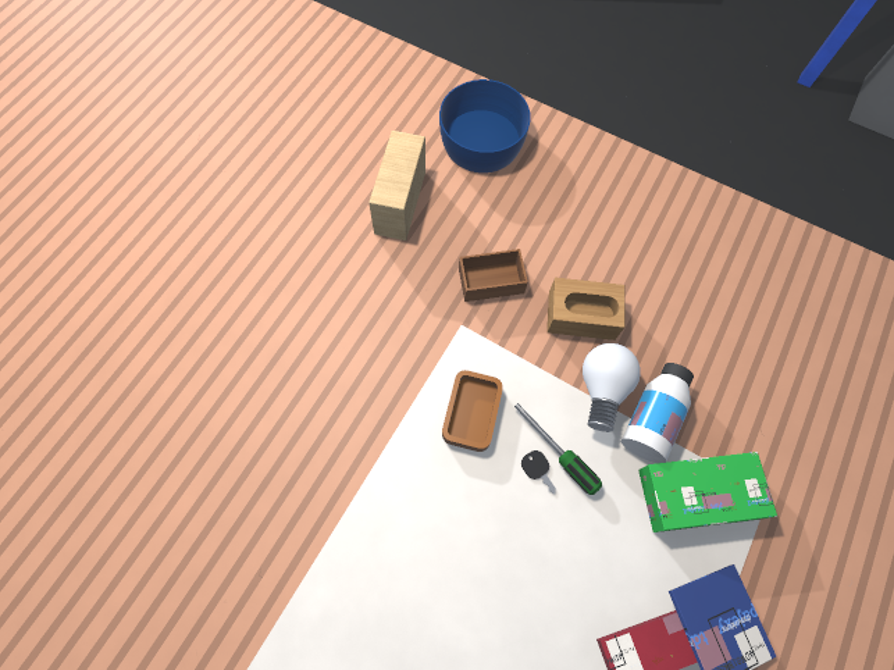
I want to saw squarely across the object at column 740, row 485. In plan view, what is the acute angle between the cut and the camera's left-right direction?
Approximately 80 degrees
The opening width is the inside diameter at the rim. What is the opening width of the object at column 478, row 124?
Approximately 10.3 cm
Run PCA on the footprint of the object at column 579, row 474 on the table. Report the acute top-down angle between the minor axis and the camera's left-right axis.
Approximately 45 degrees
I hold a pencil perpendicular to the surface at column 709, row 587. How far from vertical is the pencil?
Approximately 18 degrees
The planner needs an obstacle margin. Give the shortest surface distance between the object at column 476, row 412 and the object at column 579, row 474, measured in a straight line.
Approximately 1.5 cm
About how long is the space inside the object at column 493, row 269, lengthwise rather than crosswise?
Approximately 6.2 cm
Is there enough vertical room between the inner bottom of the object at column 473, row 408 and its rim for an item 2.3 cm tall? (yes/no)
No
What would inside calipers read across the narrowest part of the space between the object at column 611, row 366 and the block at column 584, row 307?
Approximately 1.7 cm
